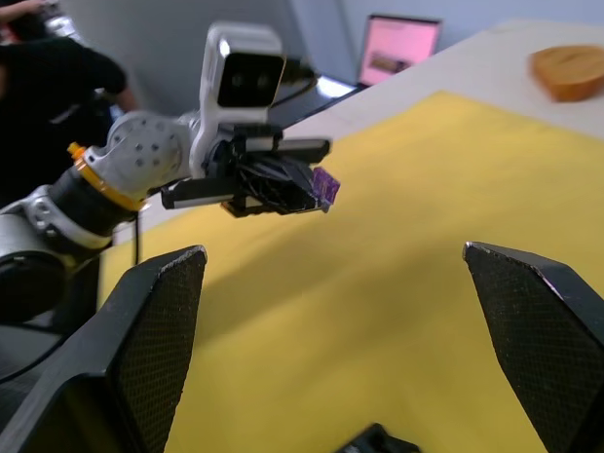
How big is the depth gap between point x=281, y=194 and point x=546, y=358 (cm)? Leave out the unit.
14.2
Please tell me the depth of point x=221, y=34 as seen from the camera. Give it in cm. Leave out the unit.
21.8
Next, the distance between point x=300, y=226 and point x=546, y=358. Give it in cm. Leave out the unit.
34.5
Find the distance between point x=281, y=194 and point x=148, y=286. Give it in cm. Leave out the unit.
14.6
